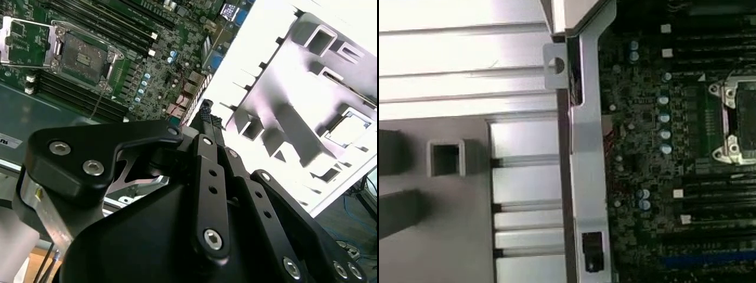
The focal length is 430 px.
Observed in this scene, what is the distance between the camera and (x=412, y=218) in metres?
0.372

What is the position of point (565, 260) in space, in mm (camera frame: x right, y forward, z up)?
(-2, 382, -105)

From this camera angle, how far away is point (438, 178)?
38.3 cm

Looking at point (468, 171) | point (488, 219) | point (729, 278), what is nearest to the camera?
point (729, 278)

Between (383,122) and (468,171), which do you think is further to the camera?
(383,122)

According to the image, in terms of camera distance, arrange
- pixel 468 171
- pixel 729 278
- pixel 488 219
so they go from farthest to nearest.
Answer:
pixel 488 219 > pixel 468 171 > pixel 729 278

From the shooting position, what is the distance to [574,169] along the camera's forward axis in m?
0.212

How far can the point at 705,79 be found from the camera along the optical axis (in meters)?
0.358

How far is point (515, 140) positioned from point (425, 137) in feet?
0.260

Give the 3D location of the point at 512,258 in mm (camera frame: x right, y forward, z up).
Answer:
(-48, 384, -103)

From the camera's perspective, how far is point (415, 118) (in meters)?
0.387

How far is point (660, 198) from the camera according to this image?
1.174 ft

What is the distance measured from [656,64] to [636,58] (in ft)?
0.060

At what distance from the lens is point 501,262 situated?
0.384 metres

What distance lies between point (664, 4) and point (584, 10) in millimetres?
136

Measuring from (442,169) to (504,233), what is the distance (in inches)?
3.10

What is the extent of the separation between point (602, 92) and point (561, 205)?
0.106m

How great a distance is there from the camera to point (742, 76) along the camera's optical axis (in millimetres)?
355

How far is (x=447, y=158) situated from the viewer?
364 mm

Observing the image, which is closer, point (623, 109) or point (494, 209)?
point (623, 109)

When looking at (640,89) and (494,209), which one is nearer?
(640,89)

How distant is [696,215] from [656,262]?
51 mm

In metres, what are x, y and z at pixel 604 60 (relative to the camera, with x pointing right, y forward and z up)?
(0.032, 0.362, 0.069)
